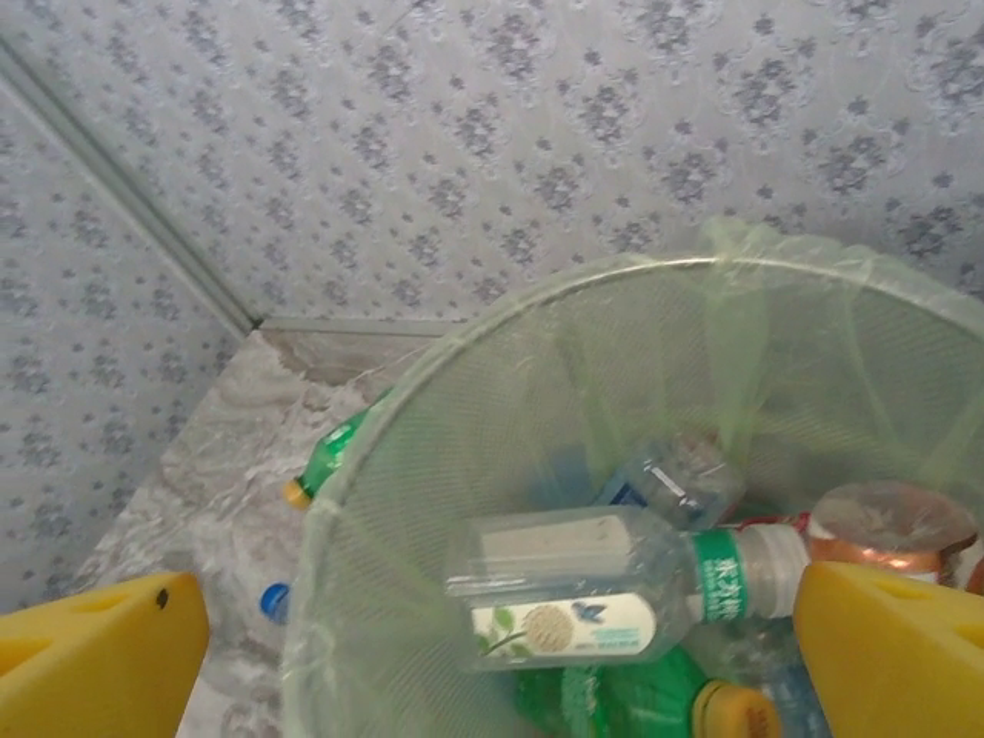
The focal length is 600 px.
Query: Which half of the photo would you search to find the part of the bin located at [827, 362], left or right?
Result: right
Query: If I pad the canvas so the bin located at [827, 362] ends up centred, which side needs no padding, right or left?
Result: left
